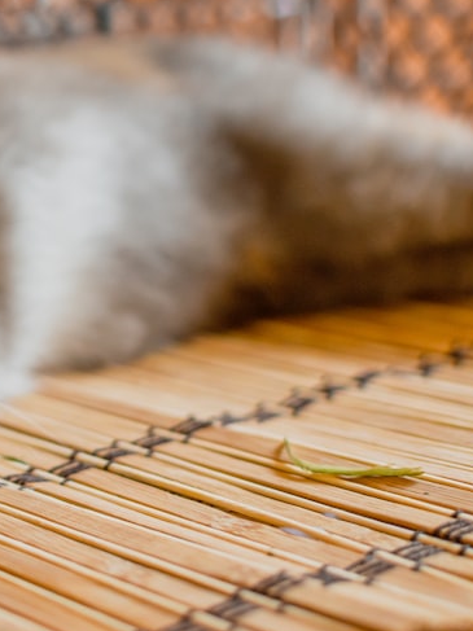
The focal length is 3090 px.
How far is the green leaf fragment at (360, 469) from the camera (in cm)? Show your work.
Edge pixels: (281, 446), (421, 476)
True size ≈ 2.8 cm
Size in pixels = √((421 − 281)² + (476 − 446)²) = 143 px
Depth = focal length × true size ÷ size in pixels = 3090 × 2.8 ÷ 143 = 60.5 cm
